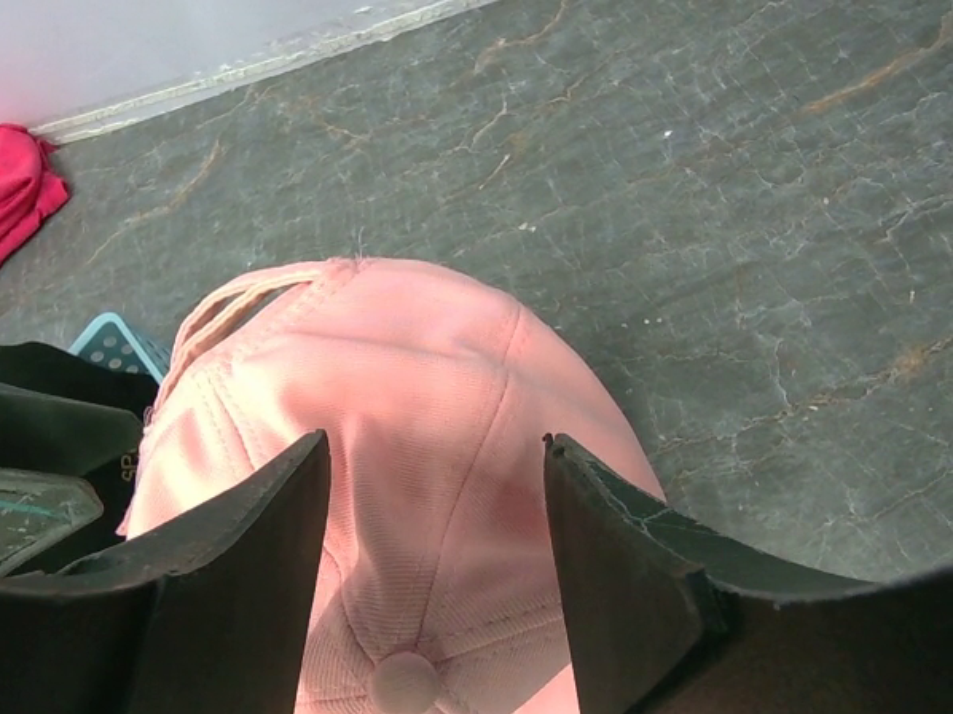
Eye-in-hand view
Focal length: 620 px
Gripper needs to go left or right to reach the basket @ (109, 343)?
left

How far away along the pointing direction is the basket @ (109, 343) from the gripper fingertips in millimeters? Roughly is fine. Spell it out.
two hundred thirty millimetres

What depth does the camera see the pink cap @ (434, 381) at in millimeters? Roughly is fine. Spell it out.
one hundred sixty-two millimetres

